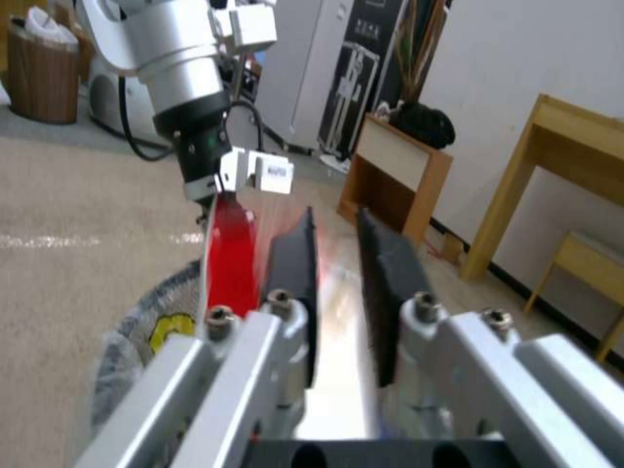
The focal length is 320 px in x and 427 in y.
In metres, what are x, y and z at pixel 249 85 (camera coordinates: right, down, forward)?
(-0.674, -1.187, 3.408)

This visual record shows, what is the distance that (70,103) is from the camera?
137.6cm

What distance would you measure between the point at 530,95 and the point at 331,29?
132.3cm

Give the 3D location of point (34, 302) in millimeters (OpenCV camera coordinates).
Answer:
(-567, 108, 641)

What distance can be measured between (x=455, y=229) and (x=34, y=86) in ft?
7.84

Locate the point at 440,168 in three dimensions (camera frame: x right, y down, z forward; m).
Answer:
(0.626, -0.234, 1.547)

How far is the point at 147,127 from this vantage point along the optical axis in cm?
144.6

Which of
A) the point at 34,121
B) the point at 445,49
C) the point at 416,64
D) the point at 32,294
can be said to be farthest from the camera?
the point at 416,64

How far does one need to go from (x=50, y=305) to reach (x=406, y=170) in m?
1.36

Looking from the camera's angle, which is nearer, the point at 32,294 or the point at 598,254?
the point at 32,294

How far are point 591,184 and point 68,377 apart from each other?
88.33 inches

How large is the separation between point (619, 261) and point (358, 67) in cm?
197.9

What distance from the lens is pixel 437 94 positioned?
92.46 inches

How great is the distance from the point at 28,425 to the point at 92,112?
1332mm

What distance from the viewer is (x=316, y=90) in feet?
7.78

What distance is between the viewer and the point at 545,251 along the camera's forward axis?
1.86m

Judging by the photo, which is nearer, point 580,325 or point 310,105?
point 580,325

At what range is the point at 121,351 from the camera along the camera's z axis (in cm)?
21.2

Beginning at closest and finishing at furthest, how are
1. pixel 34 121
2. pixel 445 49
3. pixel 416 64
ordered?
pixel 34 121 → pixel 445 49 → pixel 416 64

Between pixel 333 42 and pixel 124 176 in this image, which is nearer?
pixel 124 176

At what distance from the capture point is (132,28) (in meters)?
0.25

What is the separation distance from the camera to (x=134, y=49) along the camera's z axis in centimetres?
25.3

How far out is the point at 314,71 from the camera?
229.8cm
